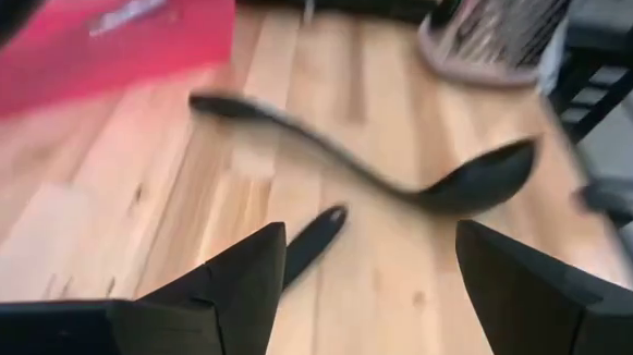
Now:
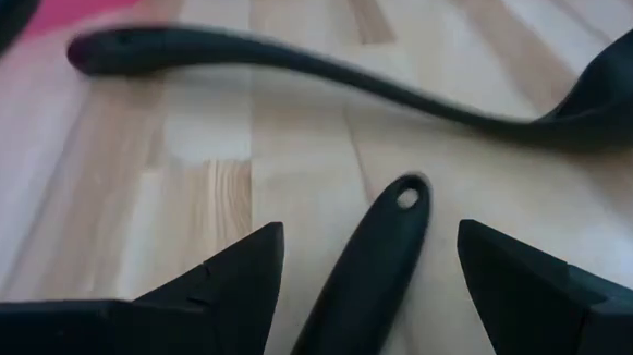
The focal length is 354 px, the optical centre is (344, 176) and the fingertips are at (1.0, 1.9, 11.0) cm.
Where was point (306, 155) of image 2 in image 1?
[298, 183]
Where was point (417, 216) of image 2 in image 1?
[336, 224]
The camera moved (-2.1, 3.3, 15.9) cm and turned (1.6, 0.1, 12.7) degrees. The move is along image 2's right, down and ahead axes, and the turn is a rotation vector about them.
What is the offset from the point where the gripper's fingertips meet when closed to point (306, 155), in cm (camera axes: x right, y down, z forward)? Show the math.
Match in image 1: (298, 183)
Lens distortion: small
Corrected for the turn = (298, 183) rotated by (-1.6, -0.1, -12.7) degrees = (301, 203)
Parallax in y = 203 - 155 = 48 px
Pixels from centre = 203 - 176 = 27 px
Depth = (focal length * move down - pixels from centre * move ahead) / parallax = (354 * 3.3 - 27 * 15.9) / 48 = (1168.2 - 429.3) / 48 = 738.9 / 48 = 15.4 cm
Right of the camera = (x - centre x) * depth / focal length = (306 - 344) * 15.4 / 354 = -1.7 cm
Down from the camera = (y - centre y) * depth / focal length = (155 - 176) * 15.4 / 354 = -0.9 cm
From the fingertips = (right, down, depth) - fingertips = (-1.7, -0.9, 15.4) - (1.0, 1.9, 11.0) = (-2.7, -2.8, 4.4) cm
Between the fingers? no
